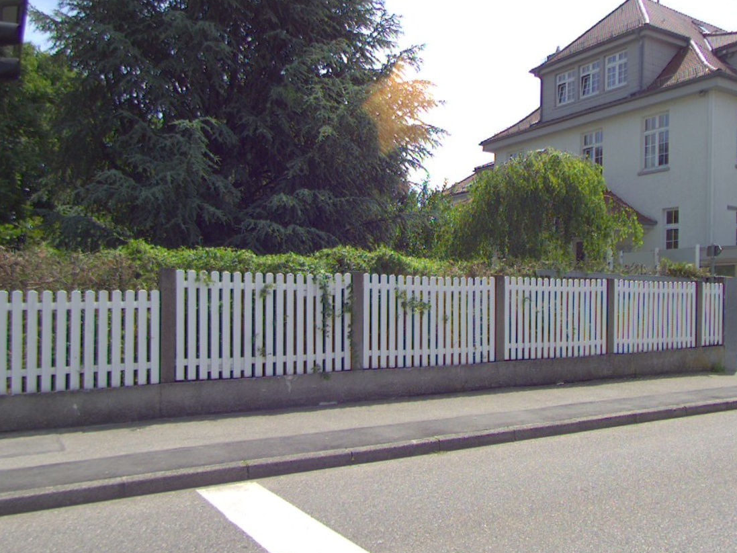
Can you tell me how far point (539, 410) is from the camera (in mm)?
7939

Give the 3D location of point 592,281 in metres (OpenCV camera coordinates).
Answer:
(3.72, 0.09, 10.99)

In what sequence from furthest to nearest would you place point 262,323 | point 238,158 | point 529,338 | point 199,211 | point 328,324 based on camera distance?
point 238,158
point 199,211
point 529,338
point 328,324
point 262,323

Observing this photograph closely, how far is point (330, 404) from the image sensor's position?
26.6 feet

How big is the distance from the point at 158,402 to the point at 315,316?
2145 millimetres

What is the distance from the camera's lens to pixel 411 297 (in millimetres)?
9148

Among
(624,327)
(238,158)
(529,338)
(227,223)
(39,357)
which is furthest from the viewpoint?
(238,158)

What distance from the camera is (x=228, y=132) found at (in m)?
13.0

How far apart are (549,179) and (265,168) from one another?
694 cm

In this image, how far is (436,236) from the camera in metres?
16.2

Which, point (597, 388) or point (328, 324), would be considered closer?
point (328, 324)

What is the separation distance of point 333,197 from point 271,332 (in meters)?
5.04

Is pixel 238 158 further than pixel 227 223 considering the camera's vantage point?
Yes

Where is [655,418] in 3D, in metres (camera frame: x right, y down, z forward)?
(3.49, 1.66, 8.02)

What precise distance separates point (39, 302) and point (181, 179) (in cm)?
575

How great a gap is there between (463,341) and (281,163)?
22.8 ft

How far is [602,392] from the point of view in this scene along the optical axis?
29.8 ft

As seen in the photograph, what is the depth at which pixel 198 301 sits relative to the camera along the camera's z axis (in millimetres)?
7617

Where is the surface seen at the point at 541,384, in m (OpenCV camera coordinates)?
(2.58, 1.54, 9.81)

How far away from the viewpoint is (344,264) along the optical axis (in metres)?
9.06

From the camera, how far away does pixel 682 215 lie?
23.0 m

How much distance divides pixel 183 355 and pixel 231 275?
1037 mm

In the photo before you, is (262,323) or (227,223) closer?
(262,323)
